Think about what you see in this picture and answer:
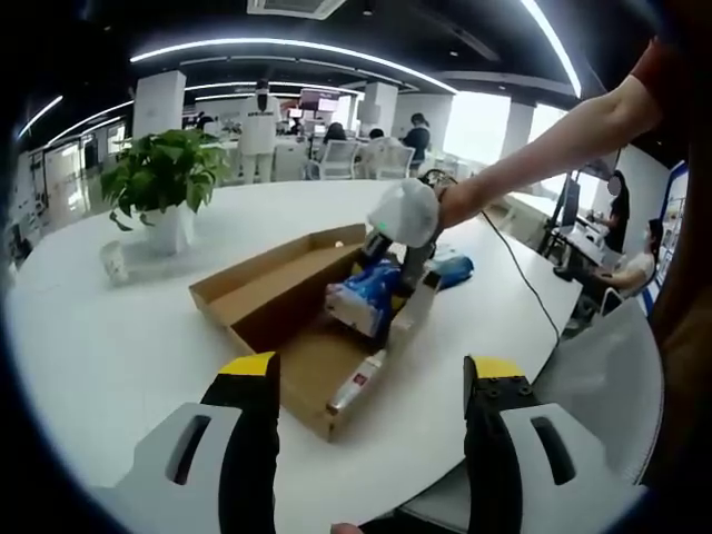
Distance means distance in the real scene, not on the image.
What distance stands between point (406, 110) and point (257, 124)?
18.046ft

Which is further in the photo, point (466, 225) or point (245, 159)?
point (245, 159)

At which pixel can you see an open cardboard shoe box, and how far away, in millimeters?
(267, 292), 307 millimeters

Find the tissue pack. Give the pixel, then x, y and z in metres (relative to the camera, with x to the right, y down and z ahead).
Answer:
[362,298], at (-0.005, 0.053, 0.303)

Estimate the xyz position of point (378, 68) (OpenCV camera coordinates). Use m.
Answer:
(0.308, -4.604, 4.376)

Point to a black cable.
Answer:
[522, 275]

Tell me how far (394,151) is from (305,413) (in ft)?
10.799

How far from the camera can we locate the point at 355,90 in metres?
5.888

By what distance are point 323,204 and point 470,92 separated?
236.54 inches

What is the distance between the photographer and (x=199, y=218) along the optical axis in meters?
0.627

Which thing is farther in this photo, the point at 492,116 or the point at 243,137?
the point at 492,116

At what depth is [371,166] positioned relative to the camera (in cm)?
319.1

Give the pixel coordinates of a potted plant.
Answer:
[165, 178]

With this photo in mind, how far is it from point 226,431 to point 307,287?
11.32 inches

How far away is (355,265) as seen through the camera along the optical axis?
1.211 feet

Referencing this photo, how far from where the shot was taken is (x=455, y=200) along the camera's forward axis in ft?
0.943

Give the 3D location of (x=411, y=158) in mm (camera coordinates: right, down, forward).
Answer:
(639, -1411, 3113)

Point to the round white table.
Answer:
(100, 345)

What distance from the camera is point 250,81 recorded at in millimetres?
4473

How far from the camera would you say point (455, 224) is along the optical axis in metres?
0.303

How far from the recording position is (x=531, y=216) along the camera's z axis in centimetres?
190.1

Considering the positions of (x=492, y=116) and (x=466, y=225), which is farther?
(x=492, y=116)
